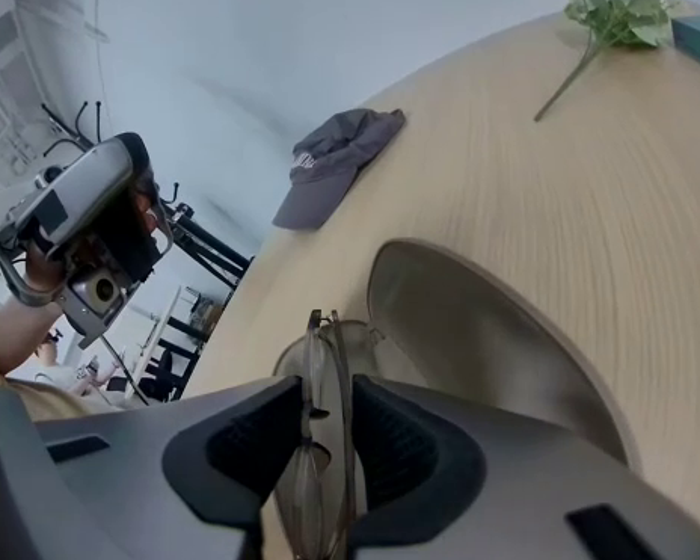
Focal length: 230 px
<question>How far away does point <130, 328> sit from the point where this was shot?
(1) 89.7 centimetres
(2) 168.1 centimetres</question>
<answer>2</answer>
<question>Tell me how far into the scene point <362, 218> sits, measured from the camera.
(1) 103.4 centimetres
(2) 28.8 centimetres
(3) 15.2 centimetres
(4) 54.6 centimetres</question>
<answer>2</answer>
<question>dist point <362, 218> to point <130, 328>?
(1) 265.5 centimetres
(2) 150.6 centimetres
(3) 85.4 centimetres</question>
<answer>1</answer>
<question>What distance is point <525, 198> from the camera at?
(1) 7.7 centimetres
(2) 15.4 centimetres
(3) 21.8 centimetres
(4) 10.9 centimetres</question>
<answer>2</answer>
